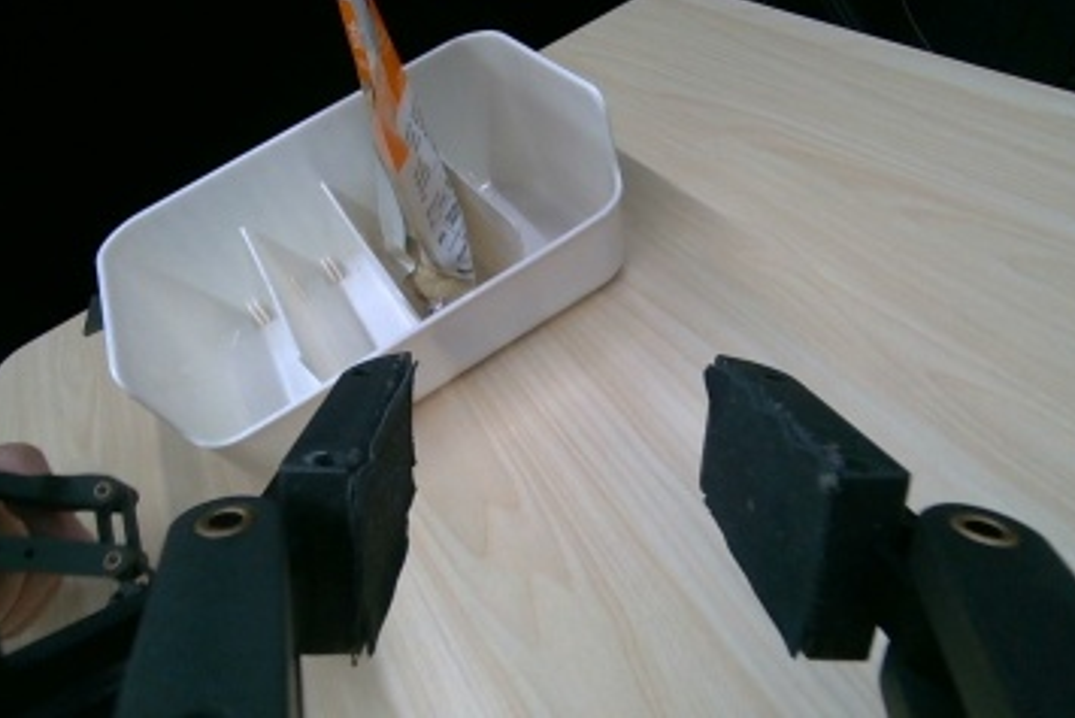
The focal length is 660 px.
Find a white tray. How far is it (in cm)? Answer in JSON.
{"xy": [567, 277], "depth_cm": 30.8}
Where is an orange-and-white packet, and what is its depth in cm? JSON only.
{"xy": [413, 159], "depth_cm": 25.8}
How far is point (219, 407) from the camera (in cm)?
33.5
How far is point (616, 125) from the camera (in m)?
0.425
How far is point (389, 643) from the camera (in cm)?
25.1
